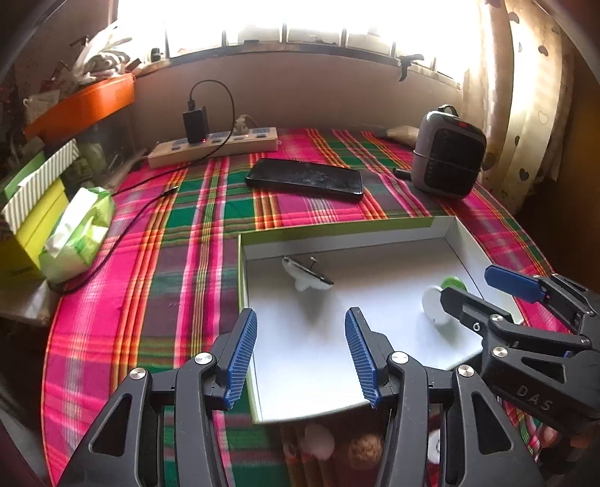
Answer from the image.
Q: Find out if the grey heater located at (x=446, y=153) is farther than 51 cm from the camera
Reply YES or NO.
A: NO
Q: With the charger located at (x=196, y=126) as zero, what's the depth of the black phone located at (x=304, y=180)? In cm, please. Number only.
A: -4.6
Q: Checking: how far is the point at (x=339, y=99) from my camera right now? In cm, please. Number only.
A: 46.3
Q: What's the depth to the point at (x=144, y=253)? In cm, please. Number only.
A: 21.5
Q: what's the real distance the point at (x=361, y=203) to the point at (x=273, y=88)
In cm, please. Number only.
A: 37.3
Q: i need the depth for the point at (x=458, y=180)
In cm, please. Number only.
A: 28.1
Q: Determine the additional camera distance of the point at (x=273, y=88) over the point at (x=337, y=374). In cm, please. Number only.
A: 27.9
